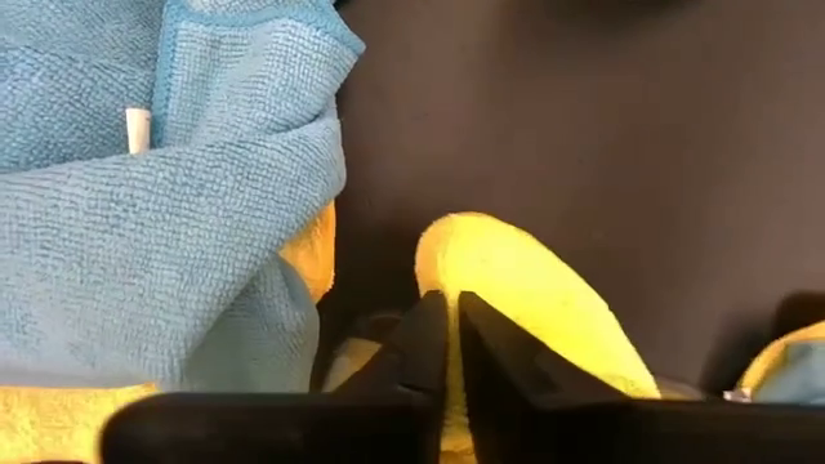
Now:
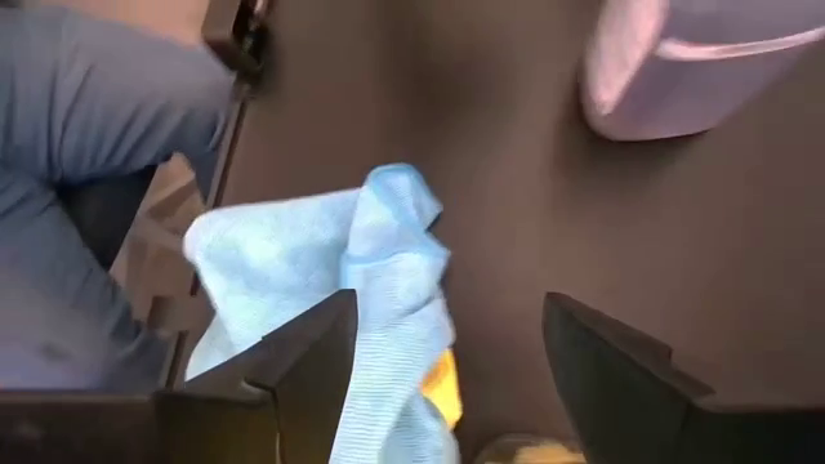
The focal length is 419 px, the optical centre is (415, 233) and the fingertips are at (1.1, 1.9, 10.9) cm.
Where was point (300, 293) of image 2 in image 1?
[71, 49]
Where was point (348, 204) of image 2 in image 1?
out of view
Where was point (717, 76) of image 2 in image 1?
out of view
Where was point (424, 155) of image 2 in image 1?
out of view
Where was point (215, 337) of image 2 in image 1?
out of view
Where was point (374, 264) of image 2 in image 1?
[231, 32]
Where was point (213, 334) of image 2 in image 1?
out of view
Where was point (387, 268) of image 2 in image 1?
[255, 43]
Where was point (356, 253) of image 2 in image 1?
[199, 4]
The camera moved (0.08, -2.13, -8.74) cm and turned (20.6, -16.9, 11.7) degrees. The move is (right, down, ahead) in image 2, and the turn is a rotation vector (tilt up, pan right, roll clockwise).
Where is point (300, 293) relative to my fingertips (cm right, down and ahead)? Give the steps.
Match in image 1: (71, 49)
Lens distortion: small
Without the rotation = (71, 49) rotated by (-20.6, 16.9, -11.7) degrees = (244, 271)
Disparity in x = 244 - 300 = -56 px
Pixels from centre = 244 - 415 = -171 px
Depth = (focal length × move right - pixels from centre × move ahead) / disparity = (419 × 0.08 - (-171) × (-8.74)) / (-56) = (33.52 - 1494.54) / (-56) = -1461.02 / (-56) = 26.1 cm
Right of the camera = (x - centre x) × depth / focal length = (300 - 415) × 26.1 / 419 = -7.2 cm
Down from the camera = (y - centre y) × depth / focal length = (293 - 233) × 26.1 / 419 = 3.7 cm
Offset = (right, down, depth) - fingertips = (-7.2, 3.7, 26.1) - (1.1, 1.9, 10.9) = (-8.3, 1.8, 15.2) cm
Between the fingers? no
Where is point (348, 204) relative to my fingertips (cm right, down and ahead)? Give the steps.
Match in image 1: out of view, so can't triangulate
Estimated depth ≈ 28.9 cm
Right of the camera = (x - centre x) × depth / focal length = (348 - 415) × 28.9 / 419 = -4.6 cm
Down from the camera = (y - centre y) × depth / focal length = (204 - 233) × 28.9 / 419 = -2.0 cm
Offset = (right, down, depth) - fingertips = (-4.6, -2.0, 28.9) - (1.1, 1.9, 10.9) = (-5.7, -3.9, 18.0) cm
Between the fingers? no
